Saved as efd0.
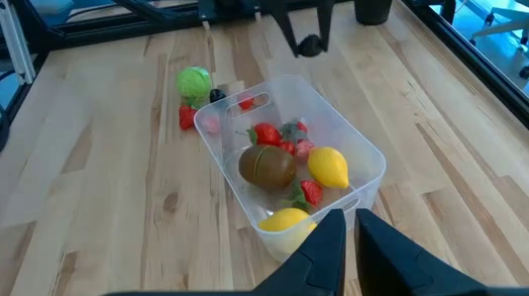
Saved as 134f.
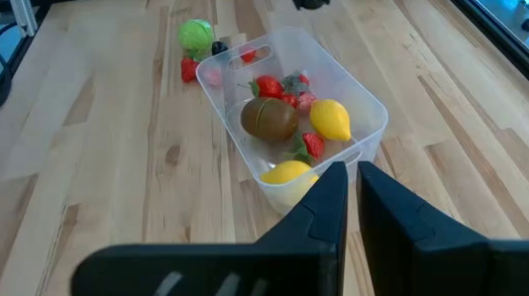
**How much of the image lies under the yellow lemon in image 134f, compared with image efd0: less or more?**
more

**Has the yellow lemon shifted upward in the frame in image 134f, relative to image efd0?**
yes

